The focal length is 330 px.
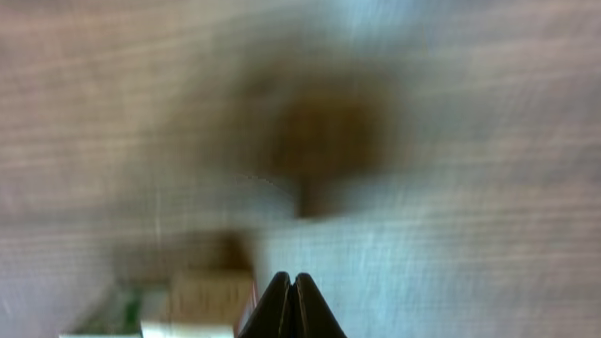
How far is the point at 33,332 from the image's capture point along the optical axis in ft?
0.475

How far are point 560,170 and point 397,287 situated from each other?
2.58 inches

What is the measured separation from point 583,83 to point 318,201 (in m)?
0.086

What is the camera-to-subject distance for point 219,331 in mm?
103

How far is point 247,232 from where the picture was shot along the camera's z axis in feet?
0.394

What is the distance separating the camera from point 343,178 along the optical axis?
0.111m

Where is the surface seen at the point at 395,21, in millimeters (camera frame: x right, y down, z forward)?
(28, -44, 96)

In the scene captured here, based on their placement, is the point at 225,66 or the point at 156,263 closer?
the point at 225,66

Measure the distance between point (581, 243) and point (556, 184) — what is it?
0.93 inches

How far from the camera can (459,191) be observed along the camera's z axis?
10.9cm

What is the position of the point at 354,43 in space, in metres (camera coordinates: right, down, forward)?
(0.016, -0.038, 0.099)

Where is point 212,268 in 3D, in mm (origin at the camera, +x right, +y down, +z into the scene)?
(-35, 39, 126)

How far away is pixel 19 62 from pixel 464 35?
147 mm

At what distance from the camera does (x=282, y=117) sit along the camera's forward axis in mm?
107

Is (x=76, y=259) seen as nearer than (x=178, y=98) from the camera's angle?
No

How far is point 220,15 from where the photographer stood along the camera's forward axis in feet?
0.328

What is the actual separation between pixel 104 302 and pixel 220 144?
0.089 m

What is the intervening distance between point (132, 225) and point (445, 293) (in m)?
0.121

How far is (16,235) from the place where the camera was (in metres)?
0.130

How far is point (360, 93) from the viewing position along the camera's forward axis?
10.3 cm

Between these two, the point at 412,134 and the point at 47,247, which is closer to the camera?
the point at 412,134
